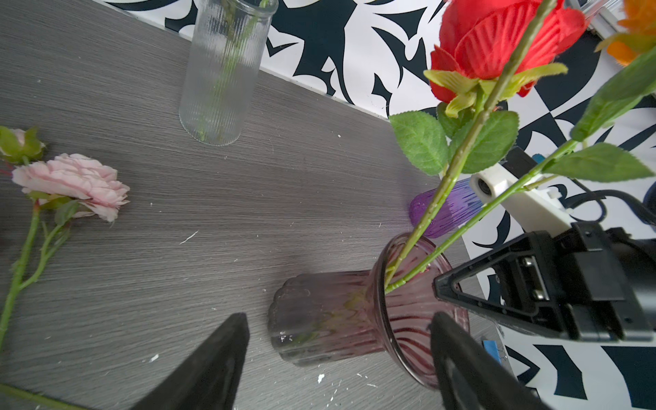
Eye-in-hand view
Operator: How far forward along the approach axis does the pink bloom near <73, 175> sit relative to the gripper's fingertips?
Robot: ~13.0 centimetres
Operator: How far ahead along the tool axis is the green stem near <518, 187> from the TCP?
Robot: ~8.9 centimetres
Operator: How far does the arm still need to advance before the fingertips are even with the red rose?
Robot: ~8.8 centimetres
